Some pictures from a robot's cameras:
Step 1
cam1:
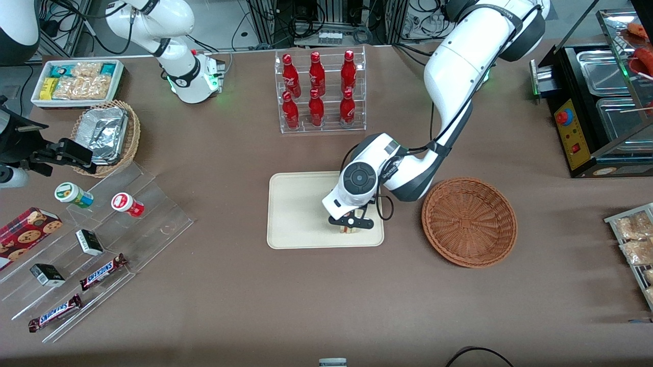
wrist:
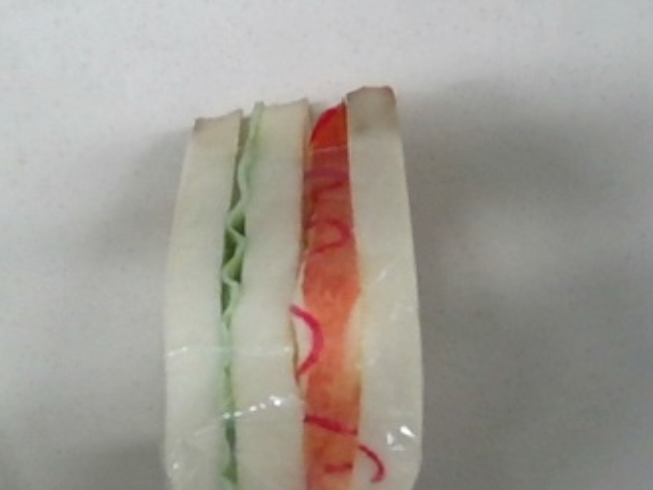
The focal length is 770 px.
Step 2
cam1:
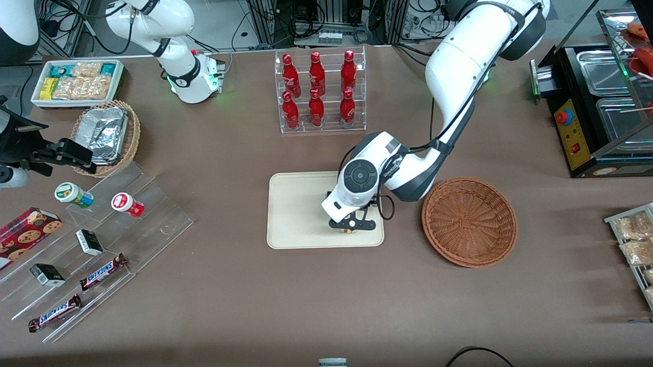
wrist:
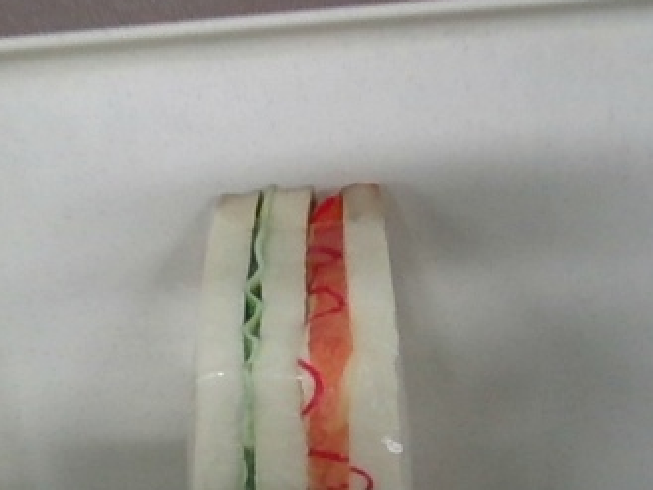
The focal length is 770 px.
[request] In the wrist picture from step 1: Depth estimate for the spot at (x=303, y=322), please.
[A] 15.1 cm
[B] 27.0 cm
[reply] [A]
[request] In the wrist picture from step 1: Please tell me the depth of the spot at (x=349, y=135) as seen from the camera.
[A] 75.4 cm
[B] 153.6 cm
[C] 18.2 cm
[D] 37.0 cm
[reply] [C]
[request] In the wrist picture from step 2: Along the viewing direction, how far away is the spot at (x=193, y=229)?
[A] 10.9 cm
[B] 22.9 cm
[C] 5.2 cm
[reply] [B]
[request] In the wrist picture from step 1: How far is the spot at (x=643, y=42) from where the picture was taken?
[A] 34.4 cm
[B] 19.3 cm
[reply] [B]
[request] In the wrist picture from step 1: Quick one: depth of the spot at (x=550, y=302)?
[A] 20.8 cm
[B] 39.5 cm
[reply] [A]
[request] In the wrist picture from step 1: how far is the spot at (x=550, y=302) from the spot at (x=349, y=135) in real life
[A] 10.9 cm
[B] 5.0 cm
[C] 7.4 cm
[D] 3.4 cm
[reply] [C]
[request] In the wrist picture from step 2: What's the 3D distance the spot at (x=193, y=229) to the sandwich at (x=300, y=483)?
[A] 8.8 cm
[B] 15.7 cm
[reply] [A]
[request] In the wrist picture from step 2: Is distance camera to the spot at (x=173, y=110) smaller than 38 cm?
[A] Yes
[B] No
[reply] [A]
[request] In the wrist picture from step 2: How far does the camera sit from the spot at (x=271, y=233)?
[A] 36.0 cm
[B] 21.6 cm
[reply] [B]
